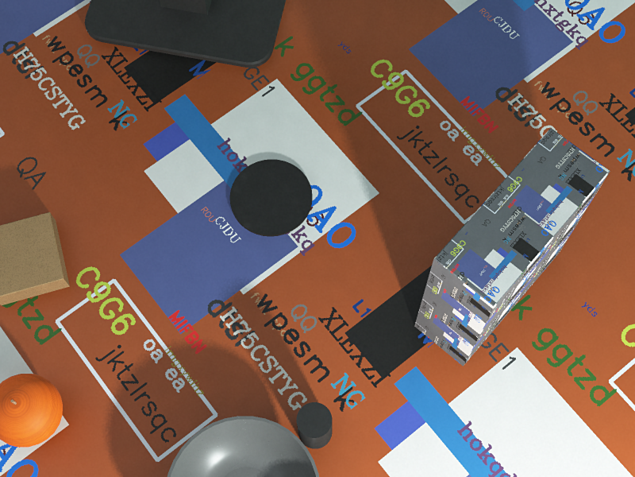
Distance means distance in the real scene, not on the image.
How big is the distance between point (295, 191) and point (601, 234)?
325 millimetres

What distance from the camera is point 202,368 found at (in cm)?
99.1

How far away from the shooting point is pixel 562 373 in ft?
3.231

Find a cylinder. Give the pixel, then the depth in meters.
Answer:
[314,425], 0.907 meters

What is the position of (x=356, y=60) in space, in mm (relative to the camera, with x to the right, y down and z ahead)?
(44, -201, 1117)

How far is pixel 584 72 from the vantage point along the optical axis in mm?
1107

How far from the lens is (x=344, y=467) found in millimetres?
954

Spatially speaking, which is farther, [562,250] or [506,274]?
[562,250]

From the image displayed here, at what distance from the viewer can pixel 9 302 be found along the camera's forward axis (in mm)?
1015

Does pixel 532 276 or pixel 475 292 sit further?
pixel 532 276

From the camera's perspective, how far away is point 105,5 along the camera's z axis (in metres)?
1.136

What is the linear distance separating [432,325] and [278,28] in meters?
0.397

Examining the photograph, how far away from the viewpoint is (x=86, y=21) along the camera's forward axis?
1128 mm

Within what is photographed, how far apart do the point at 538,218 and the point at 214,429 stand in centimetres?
36.1

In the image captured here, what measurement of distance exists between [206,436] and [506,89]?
19.78 inches

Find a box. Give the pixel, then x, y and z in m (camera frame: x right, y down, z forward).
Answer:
[507, 245], at (0.158, 0.006, 0.819)

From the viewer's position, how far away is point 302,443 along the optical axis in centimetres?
96.1

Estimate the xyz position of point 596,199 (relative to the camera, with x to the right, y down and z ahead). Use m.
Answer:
(0.297, -0.041, 1.052)

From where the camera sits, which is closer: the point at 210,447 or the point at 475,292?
the point at 475,292
